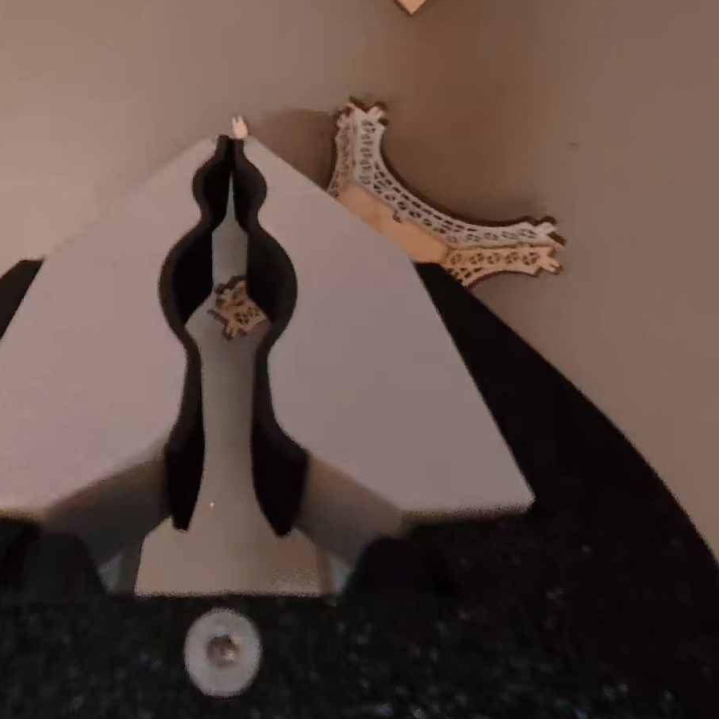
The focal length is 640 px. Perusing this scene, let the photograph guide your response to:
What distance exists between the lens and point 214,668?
0.058 metres

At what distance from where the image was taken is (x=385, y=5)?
178 millimetres

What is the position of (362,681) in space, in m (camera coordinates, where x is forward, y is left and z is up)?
(0.056, 0.001, -0.023)

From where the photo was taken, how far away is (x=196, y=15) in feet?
0.548

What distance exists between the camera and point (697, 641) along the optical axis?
0.068 meters

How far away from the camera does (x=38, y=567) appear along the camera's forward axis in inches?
2.35

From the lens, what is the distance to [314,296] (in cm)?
9.1

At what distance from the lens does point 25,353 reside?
76mm

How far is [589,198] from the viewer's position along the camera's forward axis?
0.210 m

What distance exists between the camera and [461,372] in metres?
0.086
